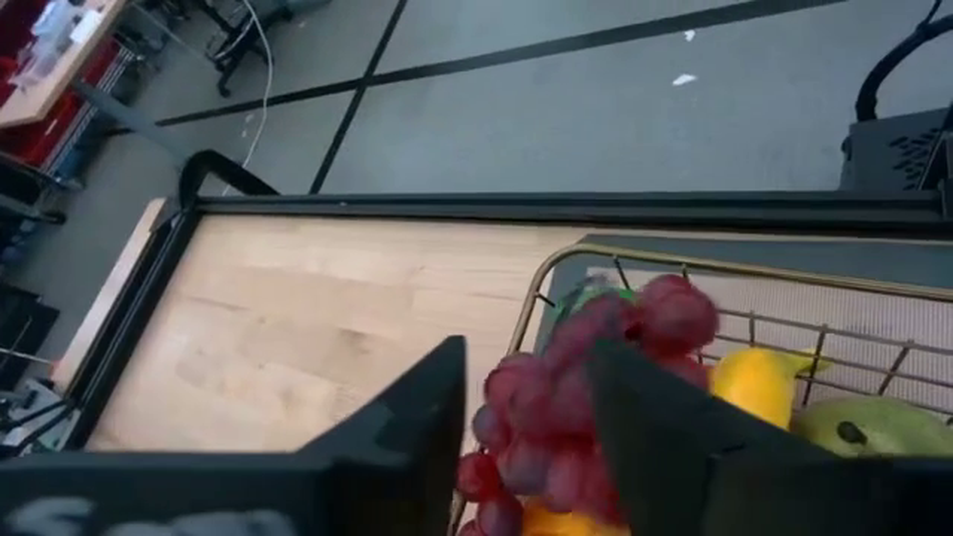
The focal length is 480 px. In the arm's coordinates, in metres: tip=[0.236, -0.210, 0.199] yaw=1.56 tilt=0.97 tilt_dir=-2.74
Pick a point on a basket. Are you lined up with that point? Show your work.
Basket: at (898, 319)
Spot straight below the gripper: (682, 456)
Error right in the picture ≈ 0.116 m
Error up in the picture ≈ 0.059 m
Picture right, in the arm's axes = (cos(yaw), sin(yaw)) = (cos(1.56), sin(1.56)) = (0.011, 1.000)
Picture up, in the arm's axes = (-sin(yaw), cos(yaw)) = (-1.000, 0.011)
Move = error right * picture right + error up * picture up = 0.116 * (0.011, 1.000) + 0.059 * (-1.000, 0.011) = (-0.058, 0.117) m
Goal = tip + move = (0.236, -0.210) + (-0.058, 0.117) = (0.178, -0.093) m
Distance to move = sqrt((-0.058)^2 + 0.117^2) = 0.131 m
Lined up (within 0.02 m)? 0.131 >= 0.02, so no
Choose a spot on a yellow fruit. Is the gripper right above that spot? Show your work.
Yellow fruit: at (752, 377)
Spot straight below the gripper: (682, 456)
Error right in the picture ≈ 0.045 m
Error up in the picture ≈ 0.019 m
Picture right, in the arm's axes = (cos(yaw), sin(yaw)) = (cos(1.56), sin(1.56)) = (0.011, 1.000)
Picture up, in the arm's axes = (-sin(yaw), cos(yaw)) = (-1.000, 0.011)
Move = error right * picture right + error up * picture up = 0.045 * (0.011, 1.000) + 0.019 * (-1.000, 0.011) = (-0.019, 0.045) m
Goal = tip + move = (0.236, -0.210) + (-0.019, 0.045) = (0.217, -0.165) m
Distance to move = sqrt((-0.019)^2 + 0.045^2) = 0.049 m
Lined up (within 0.02 m)? 0.049 >= 0.02, so no
